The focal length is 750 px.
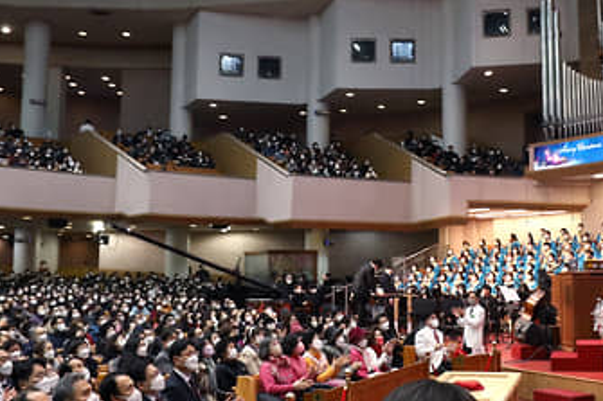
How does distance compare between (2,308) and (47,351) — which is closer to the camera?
(47,351)

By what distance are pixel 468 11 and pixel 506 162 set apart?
15.8 feet

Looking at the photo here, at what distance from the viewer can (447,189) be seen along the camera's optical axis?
72.8ft

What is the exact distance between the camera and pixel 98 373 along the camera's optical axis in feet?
28.6

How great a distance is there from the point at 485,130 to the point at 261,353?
1937 cm

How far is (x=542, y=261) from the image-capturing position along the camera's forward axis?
55.9 ft

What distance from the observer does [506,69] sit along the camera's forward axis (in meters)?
22.3

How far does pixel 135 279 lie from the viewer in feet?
81.7

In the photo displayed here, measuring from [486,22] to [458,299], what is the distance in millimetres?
9838

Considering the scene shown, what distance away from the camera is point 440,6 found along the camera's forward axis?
81.1 feet

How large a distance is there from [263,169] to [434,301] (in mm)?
10034

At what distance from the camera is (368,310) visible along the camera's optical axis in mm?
18055

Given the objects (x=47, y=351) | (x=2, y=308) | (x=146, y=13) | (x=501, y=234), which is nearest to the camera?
(x=47, y=351)

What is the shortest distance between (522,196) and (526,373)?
11094mm

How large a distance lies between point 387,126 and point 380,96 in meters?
3.61

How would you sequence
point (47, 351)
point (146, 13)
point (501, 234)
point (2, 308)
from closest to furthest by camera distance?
point (47, 351)
point (2, 308)
point (501, 234)
point (146, 13)

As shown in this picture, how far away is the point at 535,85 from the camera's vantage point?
79.6 feet

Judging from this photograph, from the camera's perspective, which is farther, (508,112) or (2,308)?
(508,112)

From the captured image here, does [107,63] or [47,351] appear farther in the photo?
[107,63]

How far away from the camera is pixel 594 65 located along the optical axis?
756 inches

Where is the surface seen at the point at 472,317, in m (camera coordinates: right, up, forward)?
(2.95, -2.00, 12.56)

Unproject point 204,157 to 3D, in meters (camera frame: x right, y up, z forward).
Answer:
(-3.15, 1.48, 26.61)

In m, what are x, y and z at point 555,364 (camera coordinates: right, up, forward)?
(3.84, -2.48, 10.89)
